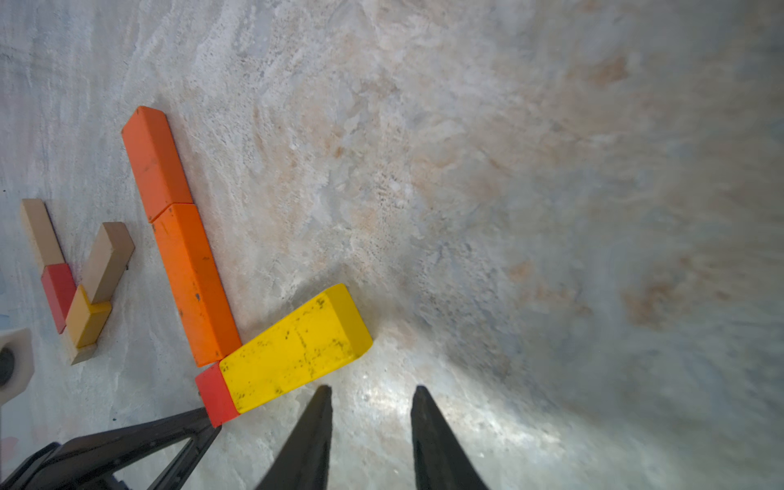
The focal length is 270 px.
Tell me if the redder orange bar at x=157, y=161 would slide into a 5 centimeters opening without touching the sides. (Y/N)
Y
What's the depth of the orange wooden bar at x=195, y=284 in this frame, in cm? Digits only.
15.7
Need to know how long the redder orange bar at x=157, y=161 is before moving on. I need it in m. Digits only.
0.060
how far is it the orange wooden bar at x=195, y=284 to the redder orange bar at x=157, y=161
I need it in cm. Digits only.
7.3
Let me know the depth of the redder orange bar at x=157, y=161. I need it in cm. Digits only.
16.3
